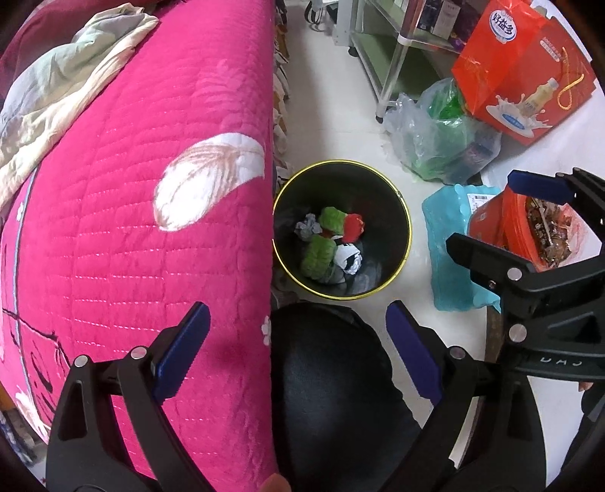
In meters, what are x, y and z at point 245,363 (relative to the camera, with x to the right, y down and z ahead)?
(-0.036, 0.086, 0.146)

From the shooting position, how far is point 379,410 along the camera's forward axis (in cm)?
18.4

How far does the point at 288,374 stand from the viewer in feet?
0.66

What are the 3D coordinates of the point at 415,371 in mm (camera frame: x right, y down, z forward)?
(47, 51, 73)

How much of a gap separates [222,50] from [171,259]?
232 mm

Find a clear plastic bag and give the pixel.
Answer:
[439,140]

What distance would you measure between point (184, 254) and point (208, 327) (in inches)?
2.12

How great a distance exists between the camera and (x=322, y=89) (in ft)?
2.40

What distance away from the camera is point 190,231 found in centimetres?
14.4

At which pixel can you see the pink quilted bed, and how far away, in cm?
[132,189], 14.0 cm

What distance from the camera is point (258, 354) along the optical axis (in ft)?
0.54

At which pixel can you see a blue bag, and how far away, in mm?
(445, 277), 525 mm

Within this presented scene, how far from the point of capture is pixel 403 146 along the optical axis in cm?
59.4

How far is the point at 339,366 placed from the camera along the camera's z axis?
0.688ft

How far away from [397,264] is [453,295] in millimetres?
277

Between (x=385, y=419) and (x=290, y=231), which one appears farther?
(x=290, y=231)

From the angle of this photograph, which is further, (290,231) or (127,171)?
(290,231)

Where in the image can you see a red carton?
[526, 72]

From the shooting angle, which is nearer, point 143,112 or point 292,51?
point 143,112

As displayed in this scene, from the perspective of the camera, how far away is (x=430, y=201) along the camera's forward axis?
581mm

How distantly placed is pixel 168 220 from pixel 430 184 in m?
0.75
